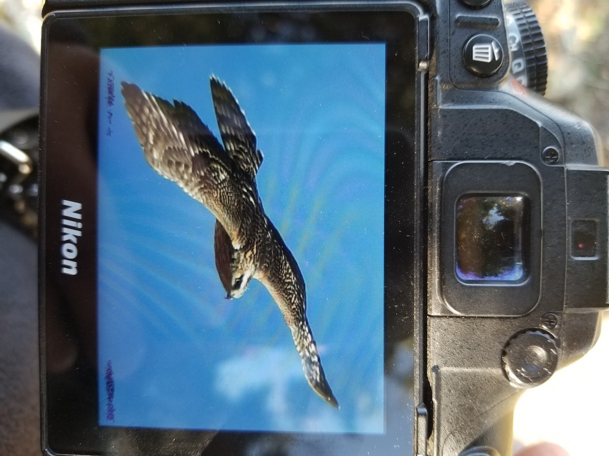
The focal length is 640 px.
From the viewpoint of this photo, the camera button seen at column 483, row 54 is 105 millimetres away.
By my estimate, the point at column 210, row 218 is 111 millimetres from the camera.
The range from the camera to the nikon logo text seen at column 70, row 235 is 113 millimetres.
The point at column 86, row 32 lies at roughly 111 millimetres from the camera.
